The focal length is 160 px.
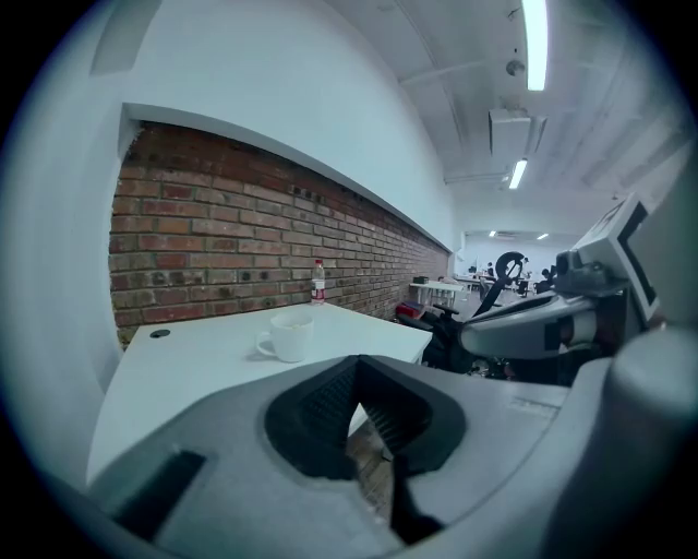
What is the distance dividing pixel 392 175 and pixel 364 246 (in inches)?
23.21

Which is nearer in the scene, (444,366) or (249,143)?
(249,143)

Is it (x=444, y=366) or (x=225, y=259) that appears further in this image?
(x=444, y=366)

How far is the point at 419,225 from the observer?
1600 mm

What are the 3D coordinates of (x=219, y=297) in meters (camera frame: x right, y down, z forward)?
(-0.488, 0.071, 0.518)

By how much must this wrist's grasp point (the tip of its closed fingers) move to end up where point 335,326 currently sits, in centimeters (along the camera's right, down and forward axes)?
(-6.1, 11.4, 44.4)

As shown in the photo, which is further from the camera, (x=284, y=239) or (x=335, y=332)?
(x=284, y=239)

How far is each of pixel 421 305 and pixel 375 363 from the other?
1759 mm

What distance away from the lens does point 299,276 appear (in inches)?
30.75

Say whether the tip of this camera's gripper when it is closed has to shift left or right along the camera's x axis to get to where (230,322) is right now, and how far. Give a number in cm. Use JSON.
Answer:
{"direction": "left", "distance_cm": 42.7}

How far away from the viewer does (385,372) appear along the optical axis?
0.088 m

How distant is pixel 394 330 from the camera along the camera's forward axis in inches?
21.14

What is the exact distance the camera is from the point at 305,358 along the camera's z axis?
358 mm

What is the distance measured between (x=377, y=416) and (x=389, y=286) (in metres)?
1.421

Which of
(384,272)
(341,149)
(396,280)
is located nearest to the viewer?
(341,149)

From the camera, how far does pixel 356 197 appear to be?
3.395 feet

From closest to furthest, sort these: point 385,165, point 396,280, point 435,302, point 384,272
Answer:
point 385,165, point 384,272, point 396,280, point 435,302

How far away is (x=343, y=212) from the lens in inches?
37.90

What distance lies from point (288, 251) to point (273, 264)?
96 millimetres

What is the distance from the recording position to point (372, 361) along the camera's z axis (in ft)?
0.329

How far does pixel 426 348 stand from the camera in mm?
950

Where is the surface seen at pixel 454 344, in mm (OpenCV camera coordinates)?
(608, 388, 838)

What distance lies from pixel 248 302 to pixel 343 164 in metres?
0.782

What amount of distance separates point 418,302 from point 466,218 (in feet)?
10.212

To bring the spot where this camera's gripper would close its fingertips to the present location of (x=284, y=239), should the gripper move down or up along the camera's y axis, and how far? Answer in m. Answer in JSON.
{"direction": "up", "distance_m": 0.230}

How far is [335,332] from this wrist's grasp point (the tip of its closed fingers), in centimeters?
42.0

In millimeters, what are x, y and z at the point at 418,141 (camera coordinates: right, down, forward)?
(794, -1619, 1528)
